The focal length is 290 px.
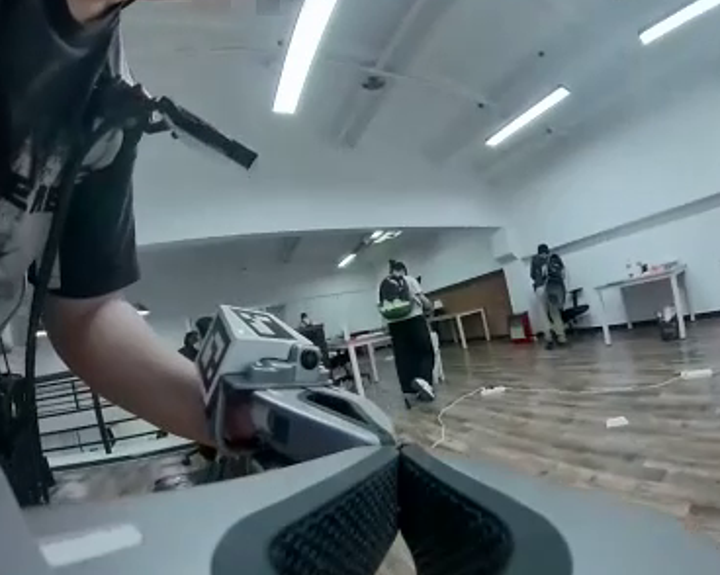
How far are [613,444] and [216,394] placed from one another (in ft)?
7.432

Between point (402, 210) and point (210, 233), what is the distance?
105.09 inches

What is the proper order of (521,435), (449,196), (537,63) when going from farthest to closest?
(449,196)
(537,63)
(521,435)

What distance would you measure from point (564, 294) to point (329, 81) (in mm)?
4471

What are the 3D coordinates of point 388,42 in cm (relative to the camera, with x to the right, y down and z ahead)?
(19.9, -236.8, 238.7)

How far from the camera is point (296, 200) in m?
3.788

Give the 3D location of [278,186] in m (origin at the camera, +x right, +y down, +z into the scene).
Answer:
(-1.054, -1.287, 3.699)

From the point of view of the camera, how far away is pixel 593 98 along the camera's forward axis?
2845 mm

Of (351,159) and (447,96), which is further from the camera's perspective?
(351,159)

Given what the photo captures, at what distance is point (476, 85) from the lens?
2921mm

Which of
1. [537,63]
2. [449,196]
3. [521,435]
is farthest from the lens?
[449,196]

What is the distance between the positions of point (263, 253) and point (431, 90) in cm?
376.9

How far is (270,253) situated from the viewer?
531.8 centimetres

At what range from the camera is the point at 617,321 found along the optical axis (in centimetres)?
356.4

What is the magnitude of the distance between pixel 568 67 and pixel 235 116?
3894mm

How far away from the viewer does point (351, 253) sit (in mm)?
5692

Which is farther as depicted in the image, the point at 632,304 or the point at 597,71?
the point at 632,304

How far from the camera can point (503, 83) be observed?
9.343 ft

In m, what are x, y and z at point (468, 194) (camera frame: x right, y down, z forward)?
(1.893, -1.678, 4.884)

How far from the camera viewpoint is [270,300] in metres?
5.316

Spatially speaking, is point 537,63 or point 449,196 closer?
point 537,63

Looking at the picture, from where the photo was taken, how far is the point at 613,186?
3262mm

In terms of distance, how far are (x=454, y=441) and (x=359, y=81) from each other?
3.666 metres
